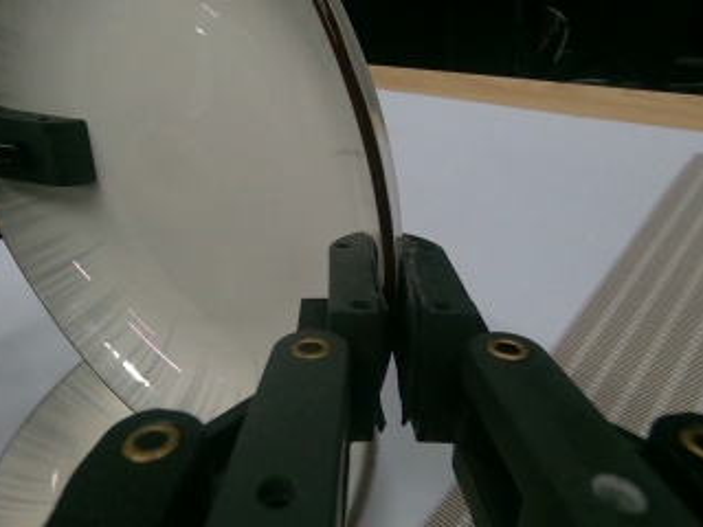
range the lifted plate at <192, 189> to the surface at <36, 106> (inches) = 3
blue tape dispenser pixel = Blue tape dispenser not visible
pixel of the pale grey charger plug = Pale grey charger plug not found
